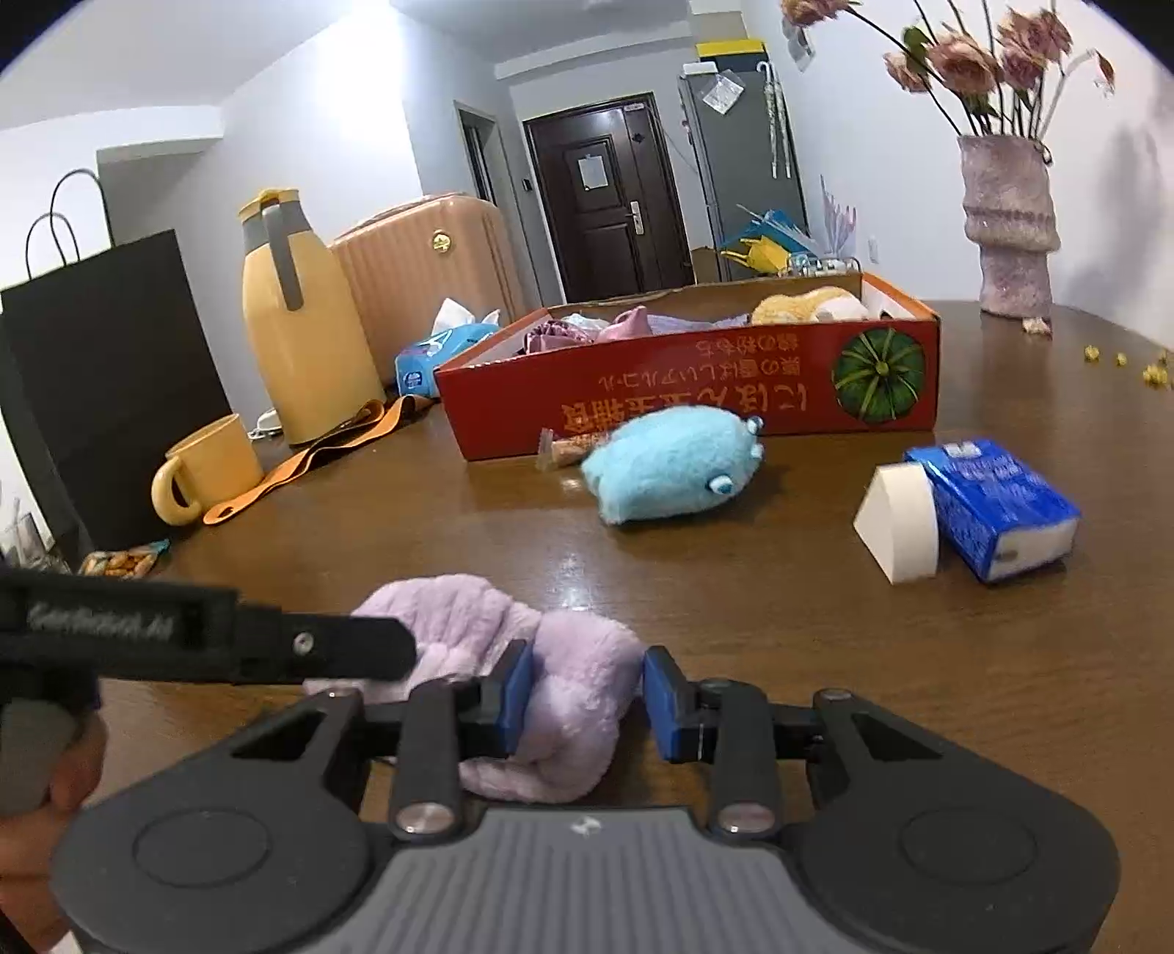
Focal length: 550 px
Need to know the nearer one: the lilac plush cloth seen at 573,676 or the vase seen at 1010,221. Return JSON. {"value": "lilac plush cloth"}
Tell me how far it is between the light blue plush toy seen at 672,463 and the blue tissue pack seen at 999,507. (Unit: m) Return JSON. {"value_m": 0.147}
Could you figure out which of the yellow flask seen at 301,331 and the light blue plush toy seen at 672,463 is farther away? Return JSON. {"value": "yellow flask"}
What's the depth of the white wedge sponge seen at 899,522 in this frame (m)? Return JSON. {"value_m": 0.179}
